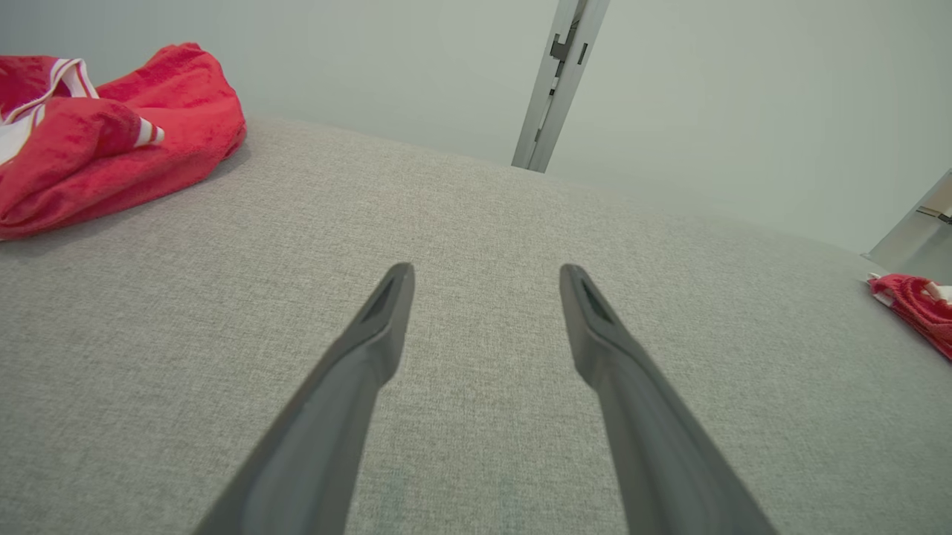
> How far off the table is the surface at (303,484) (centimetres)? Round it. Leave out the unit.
11
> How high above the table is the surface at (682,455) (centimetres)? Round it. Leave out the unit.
12
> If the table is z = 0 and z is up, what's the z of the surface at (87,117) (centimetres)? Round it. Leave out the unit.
6
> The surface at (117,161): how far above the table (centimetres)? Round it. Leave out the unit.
3
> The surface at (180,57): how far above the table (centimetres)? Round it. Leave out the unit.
5
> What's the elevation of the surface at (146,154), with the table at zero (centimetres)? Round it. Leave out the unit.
3
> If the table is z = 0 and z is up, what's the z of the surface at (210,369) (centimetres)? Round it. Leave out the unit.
0
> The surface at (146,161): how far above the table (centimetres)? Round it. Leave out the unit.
3
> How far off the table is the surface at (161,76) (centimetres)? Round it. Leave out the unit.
4
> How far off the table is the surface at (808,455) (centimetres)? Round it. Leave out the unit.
0
